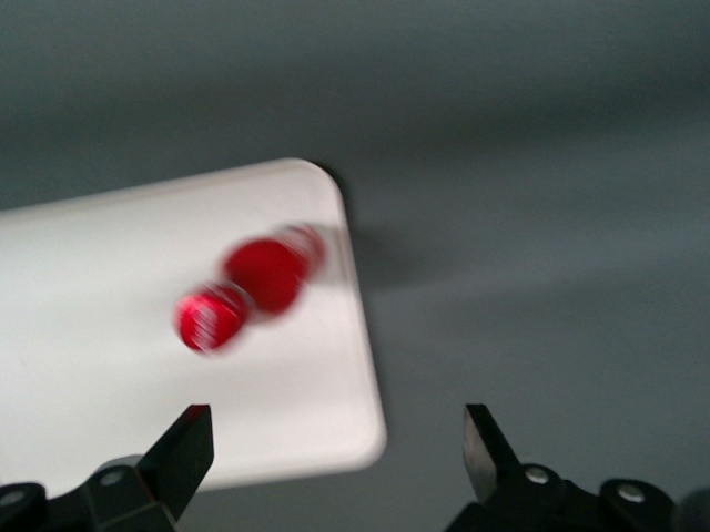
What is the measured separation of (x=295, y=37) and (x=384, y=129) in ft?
0.31

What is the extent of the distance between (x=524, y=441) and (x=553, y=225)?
19.1cm

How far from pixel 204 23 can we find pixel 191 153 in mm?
96

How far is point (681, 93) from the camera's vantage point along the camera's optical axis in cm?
32.1

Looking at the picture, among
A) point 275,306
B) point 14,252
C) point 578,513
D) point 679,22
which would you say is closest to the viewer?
point 578,513

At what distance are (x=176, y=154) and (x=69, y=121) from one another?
8.7cm

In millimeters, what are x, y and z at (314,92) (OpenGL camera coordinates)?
(-35, 133, -326)

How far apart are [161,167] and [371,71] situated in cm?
18.0

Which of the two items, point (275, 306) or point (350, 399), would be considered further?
point (350, 399)

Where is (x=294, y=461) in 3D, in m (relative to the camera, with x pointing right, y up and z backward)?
(-0.058, -0.175, -0.380)

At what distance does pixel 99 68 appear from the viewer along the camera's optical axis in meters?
0.32

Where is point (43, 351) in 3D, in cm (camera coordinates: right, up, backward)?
(-27.2, -7.4, -36.5)

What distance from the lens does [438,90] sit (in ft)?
1.06

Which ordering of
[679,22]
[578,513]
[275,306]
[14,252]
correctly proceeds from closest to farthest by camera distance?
[578,513], [275,306], [679,22], [14,252]

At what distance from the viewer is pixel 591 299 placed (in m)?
0.35

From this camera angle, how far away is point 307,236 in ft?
1.09

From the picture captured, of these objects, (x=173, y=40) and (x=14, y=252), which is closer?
(x=173, y=40)

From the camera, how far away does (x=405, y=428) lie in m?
0.37

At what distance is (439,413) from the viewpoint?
37.1cm

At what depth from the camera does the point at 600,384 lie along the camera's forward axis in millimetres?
364

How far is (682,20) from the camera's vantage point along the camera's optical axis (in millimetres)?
313
